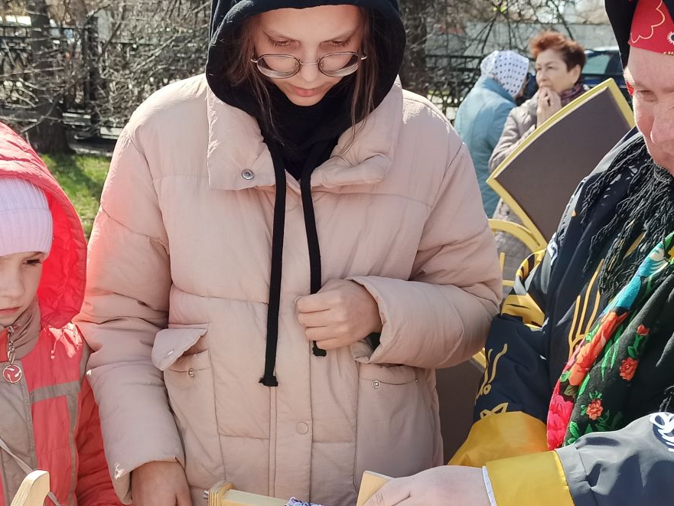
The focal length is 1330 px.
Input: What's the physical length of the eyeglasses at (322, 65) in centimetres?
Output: ~13 cm.
